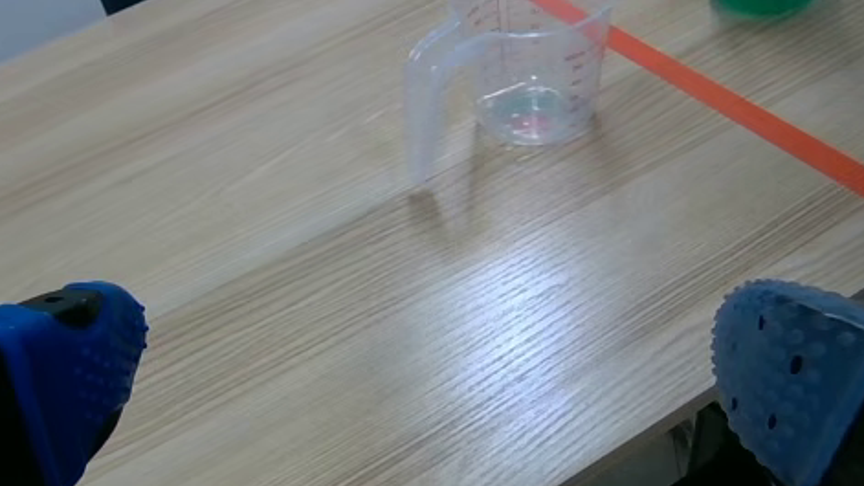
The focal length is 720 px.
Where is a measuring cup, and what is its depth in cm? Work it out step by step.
Position in the image: (532, 61)
Edge pixels: (406, 87), (608, 26)
Size in pixels = √((608 − 406)² + (87 − 26)²) = 211 px
Real size ≈ 11.4 cm
Depth = focal length × real size / size in pixels = 720 × 11.4 / 211 = 38.9 cm
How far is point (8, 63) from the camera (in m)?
0.644
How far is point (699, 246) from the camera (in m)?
0.370
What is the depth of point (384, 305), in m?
0.384
